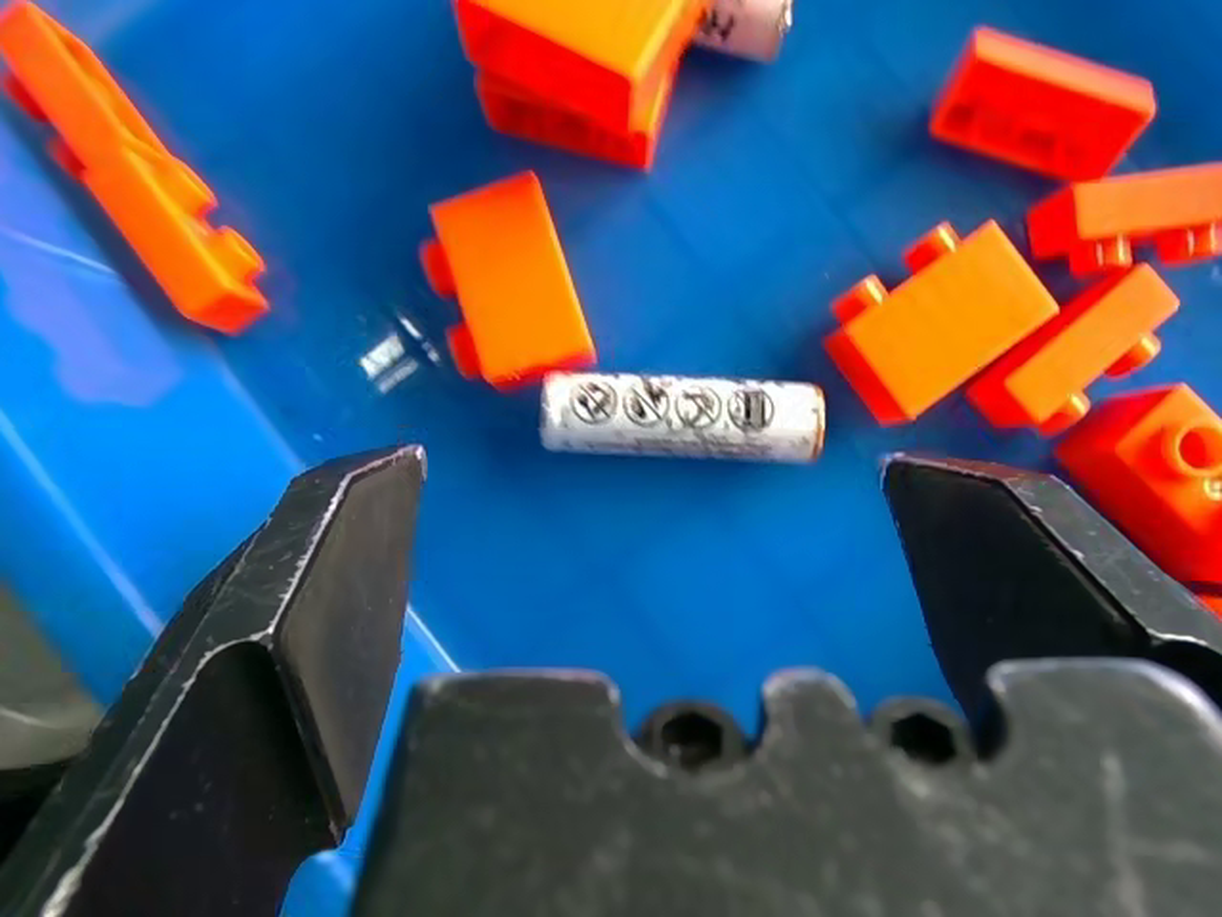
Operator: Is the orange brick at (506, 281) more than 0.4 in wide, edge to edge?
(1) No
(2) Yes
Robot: (2)
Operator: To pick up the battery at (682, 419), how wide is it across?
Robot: 0.6 in.
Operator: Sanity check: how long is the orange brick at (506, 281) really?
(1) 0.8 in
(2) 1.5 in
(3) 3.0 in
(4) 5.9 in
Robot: (2)
